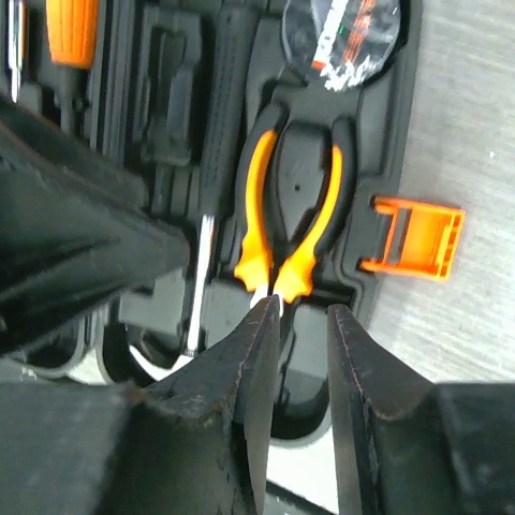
**Question:** Is the orange latch @ [429, 222] inside a full-height crop that spans from the image's left edge to the gripper?
**Answer:** No

**Question:** Ignoring the half of the frame that the orange latch @ [429, 222] is in, which half remains to look at, left or right?
**Answer:** Left

**Question:** To drop the small screwdriver @ [72, 32] out of the shot soonest, which way should the camera pan, left or right?
**Answer:** Right

